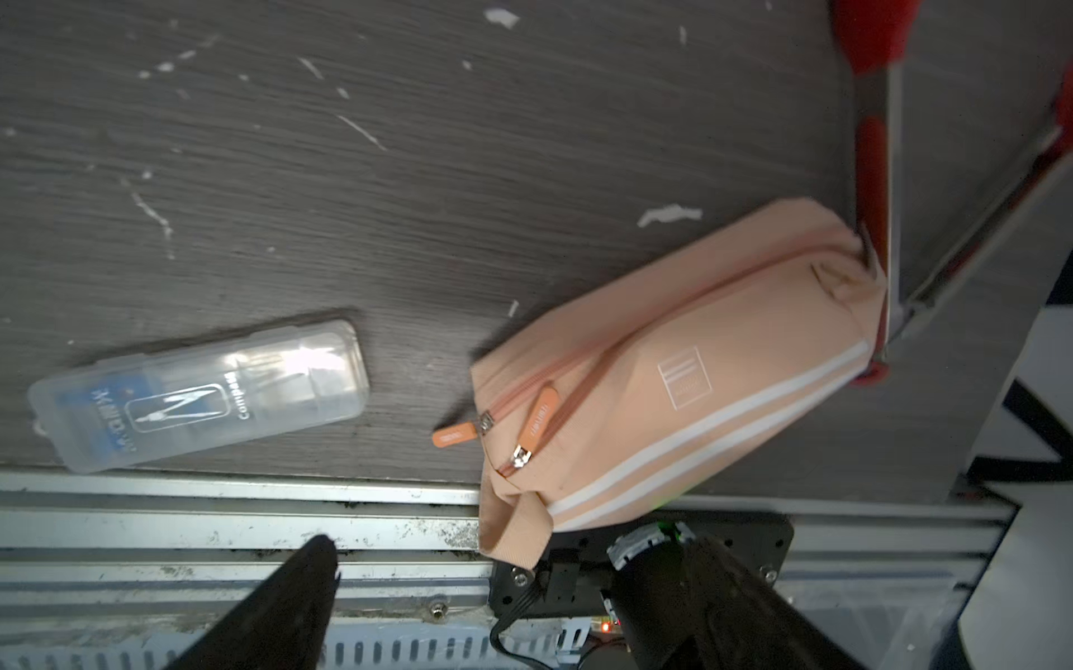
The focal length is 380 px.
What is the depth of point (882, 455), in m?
0.246
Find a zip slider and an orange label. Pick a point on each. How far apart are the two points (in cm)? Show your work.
Zip slider: pixel (545, 406), depth ≈ 17.4 cm
Orange label: pixel (449, 436), depth ≈ 19.0 cm
Offset across the image ≈ 5.1 cm
Depth offset = 19.0 - 17.4 = 1.6 cm
Straight-line distance = √(offset across the image² + depth offset²) = √(5.1² + 1.6²) = 5.3 cm
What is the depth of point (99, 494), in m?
0.179
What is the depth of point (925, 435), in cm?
24.7
